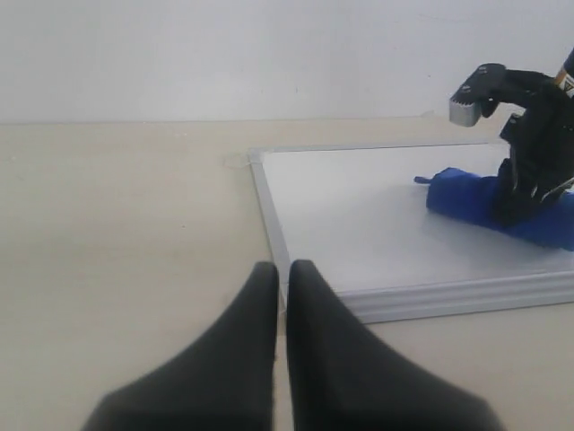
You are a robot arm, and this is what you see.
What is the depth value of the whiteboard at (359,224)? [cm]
44.8
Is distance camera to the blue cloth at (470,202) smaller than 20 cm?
No.
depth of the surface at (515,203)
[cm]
41.1
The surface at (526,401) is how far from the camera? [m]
0.295
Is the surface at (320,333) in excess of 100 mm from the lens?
No.
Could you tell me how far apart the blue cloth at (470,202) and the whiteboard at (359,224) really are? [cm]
11.3
